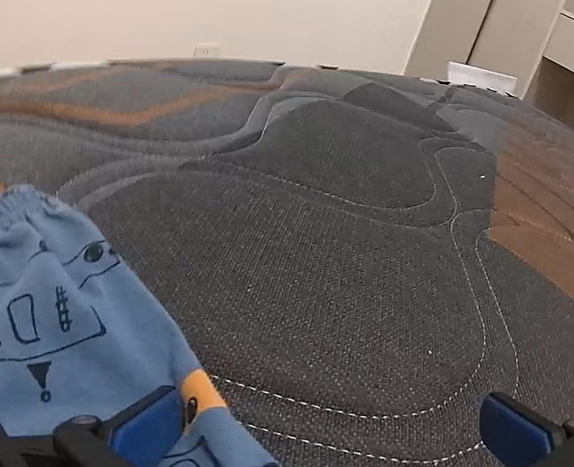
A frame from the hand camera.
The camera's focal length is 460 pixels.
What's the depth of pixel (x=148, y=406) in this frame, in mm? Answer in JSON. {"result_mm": 110}
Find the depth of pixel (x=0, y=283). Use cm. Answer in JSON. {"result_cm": 14.4}
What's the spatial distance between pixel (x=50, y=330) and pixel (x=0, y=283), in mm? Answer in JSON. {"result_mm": 27}
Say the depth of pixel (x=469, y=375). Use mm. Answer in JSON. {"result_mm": 195}
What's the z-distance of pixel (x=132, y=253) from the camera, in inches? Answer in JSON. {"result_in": 8.3}
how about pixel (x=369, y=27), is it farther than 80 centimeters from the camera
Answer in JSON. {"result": true}
